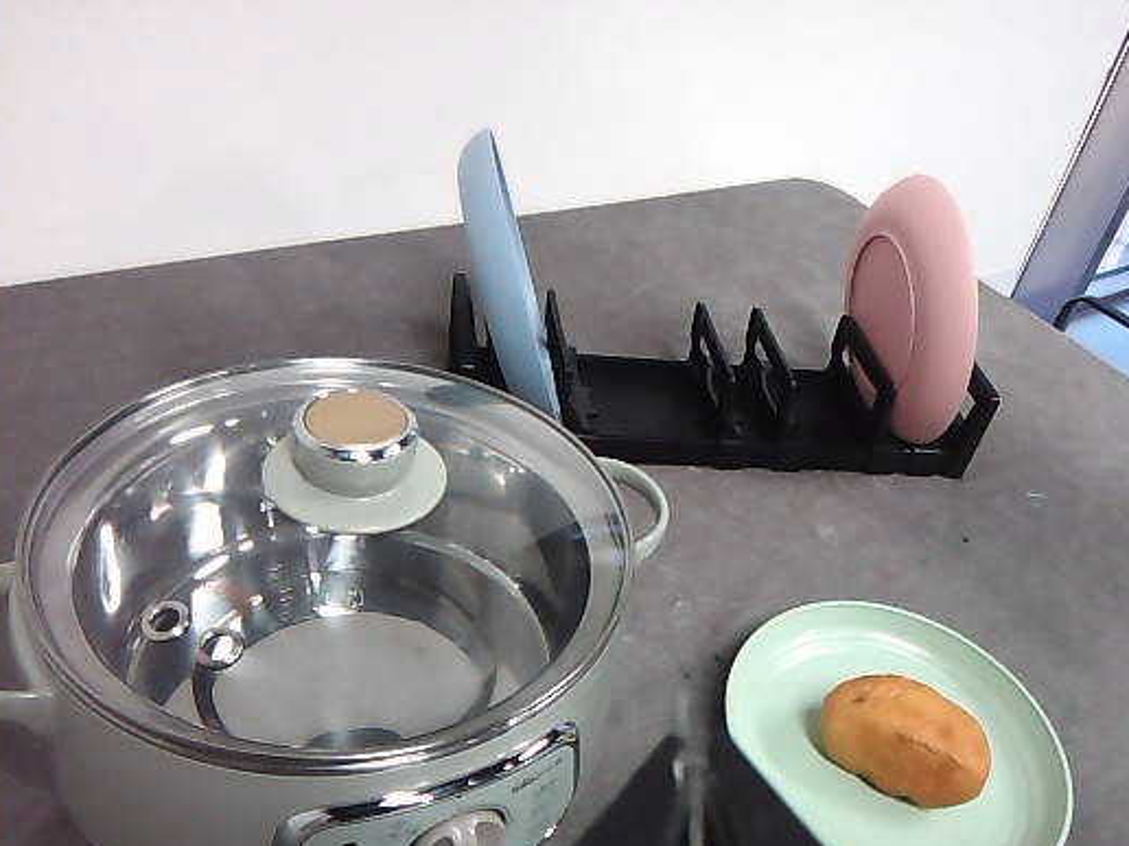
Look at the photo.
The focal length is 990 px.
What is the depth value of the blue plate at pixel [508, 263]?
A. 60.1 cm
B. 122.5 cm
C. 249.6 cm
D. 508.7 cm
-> A
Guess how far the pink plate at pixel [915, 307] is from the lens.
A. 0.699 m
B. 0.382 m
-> A
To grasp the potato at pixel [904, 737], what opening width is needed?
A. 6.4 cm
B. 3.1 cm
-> A
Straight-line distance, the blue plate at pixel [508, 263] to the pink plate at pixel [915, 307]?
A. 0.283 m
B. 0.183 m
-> A
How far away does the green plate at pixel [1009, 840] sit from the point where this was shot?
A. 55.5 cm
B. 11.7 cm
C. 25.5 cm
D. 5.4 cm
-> A
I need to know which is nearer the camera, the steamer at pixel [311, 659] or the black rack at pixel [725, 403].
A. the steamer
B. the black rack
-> A
